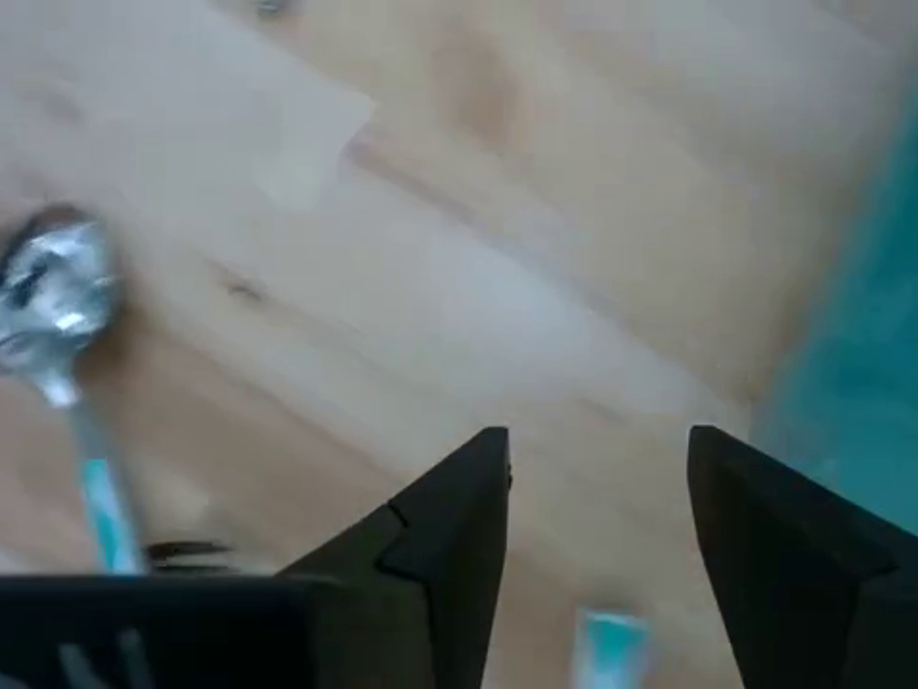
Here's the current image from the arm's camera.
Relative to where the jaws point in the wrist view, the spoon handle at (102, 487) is 48 millimeters down.
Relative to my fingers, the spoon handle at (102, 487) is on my left.
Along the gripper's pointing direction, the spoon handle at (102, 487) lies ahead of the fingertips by 62 millimeters.
